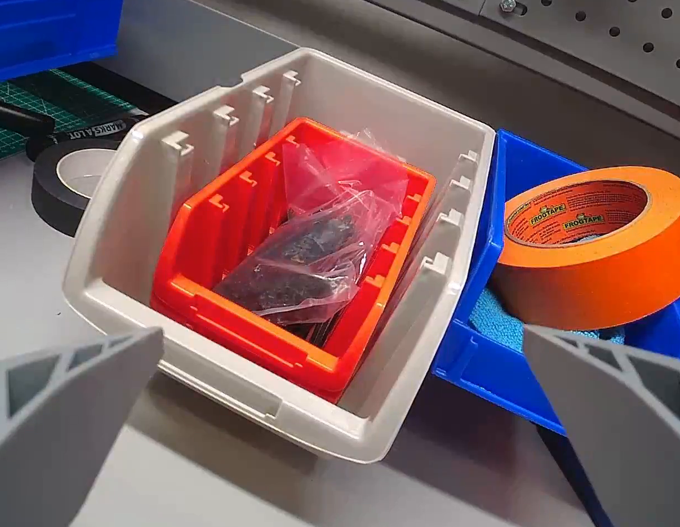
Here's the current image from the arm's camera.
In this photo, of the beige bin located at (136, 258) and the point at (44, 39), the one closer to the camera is the beige bin located at (136, 258).
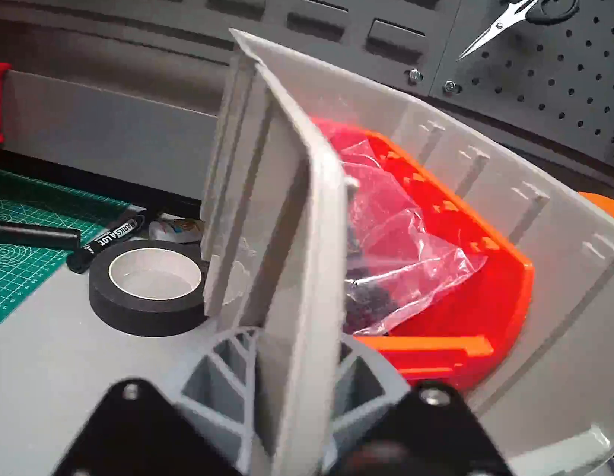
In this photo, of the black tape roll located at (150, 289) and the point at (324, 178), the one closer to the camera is the point at (324, 178).
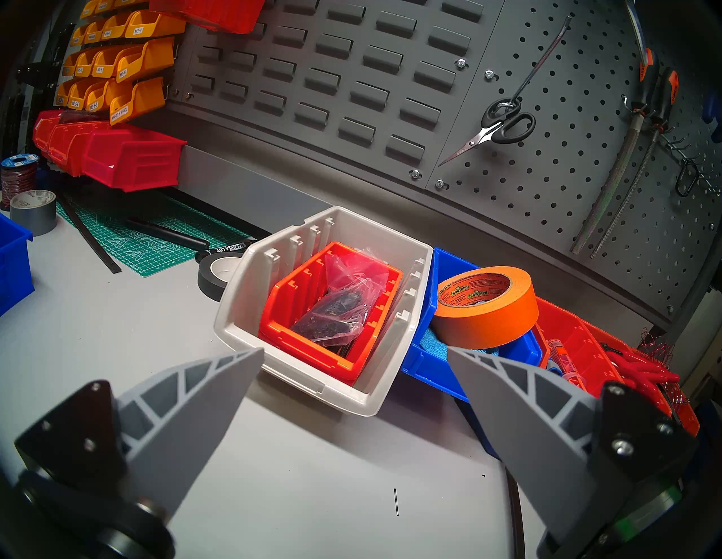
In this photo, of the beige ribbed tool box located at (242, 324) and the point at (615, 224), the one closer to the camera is the beige ribbed tool box located at (242, 324).
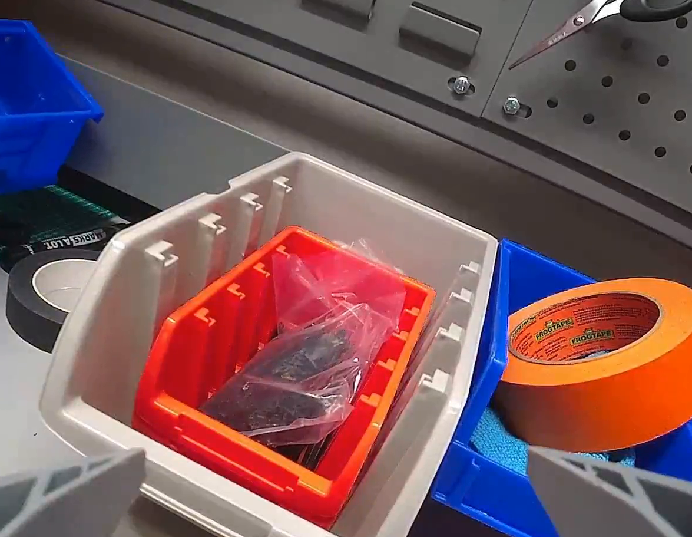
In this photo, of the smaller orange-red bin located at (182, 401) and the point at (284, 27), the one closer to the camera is the smaller orange-red bin located at (182, 401).
